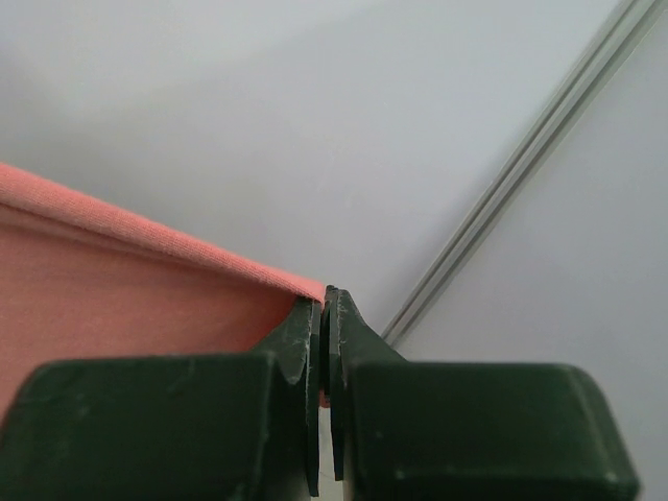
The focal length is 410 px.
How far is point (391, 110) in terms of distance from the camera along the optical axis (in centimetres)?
52.1

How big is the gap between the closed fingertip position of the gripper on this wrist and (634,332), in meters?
0.385

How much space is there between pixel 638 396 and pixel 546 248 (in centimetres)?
19.7

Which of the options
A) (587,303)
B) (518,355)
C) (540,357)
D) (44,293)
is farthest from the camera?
(518,355)

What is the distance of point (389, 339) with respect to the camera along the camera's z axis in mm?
771

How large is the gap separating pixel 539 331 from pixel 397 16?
1.326ft

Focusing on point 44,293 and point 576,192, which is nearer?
point 44,293

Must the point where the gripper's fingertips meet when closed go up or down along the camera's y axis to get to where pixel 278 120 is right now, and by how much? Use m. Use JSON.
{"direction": "up", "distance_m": 0.181}

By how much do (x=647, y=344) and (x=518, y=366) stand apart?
448 mm

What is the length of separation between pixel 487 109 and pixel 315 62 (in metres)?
0.232

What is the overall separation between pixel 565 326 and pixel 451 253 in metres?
0.223

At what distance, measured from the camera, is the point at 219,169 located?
1.795ft

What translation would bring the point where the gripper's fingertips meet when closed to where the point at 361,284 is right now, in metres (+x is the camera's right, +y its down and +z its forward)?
(0.048, 0.041, 0.556)

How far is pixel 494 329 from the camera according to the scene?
22.11 inches

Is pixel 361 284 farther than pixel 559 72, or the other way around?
pixel 361 284

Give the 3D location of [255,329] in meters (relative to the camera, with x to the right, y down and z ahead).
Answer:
(-0.030, 0.030, 0.153)

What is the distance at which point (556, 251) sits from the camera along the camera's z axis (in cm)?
50.0

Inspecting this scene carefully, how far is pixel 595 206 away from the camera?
1.536 feet

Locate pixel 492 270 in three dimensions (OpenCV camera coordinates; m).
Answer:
(0.229, 0.030, 0.595)

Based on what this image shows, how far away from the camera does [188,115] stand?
499 mm

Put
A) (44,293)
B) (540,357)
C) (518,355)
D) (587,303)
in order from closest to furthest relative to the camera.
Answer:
(44,293), (587,303), (540,357), (518,355)

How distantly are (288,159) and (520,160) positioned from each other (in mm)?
319

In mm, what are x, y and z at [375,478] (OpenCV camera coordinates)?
(3, 17, 30)

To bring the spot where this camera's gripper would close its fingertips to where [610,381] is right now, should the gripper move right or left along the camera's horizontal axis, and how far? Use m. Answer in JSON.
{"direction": "right", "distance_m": 0.274}

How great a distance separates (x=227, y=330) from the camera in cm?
15.5

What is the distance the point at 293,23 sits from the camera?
0.449 m

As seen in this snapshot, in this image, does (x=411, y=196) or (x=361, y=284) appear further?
(x=361, y=284)
